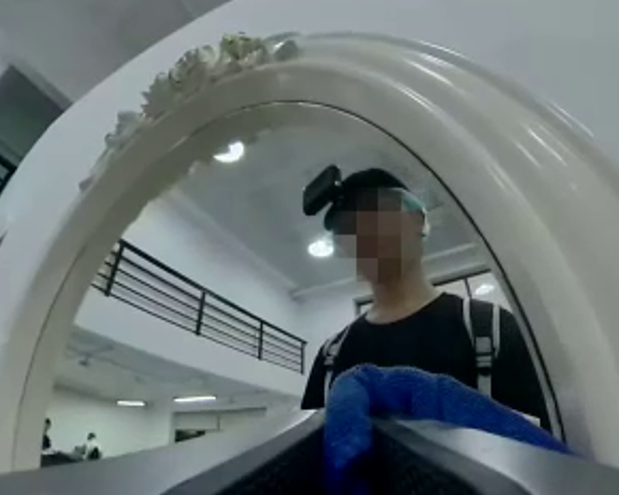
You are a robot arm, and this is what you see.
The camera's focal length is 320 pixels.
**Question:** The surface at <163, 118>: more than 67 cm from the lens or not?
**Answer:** nope

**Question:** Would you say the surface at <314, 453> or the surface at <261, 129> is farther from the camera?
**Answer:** the surface at <261, 129>

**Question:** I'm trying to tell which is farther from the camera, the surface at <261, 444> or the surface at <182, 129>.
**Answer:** the surface at <182, 129>

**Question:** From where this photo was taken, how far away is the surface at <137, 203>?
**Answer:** 38.5 cm

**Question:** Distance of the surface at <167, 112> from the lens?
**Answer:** 32.9 cm

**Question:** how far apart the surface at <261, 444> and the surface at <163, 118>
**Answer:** 35.1 cm

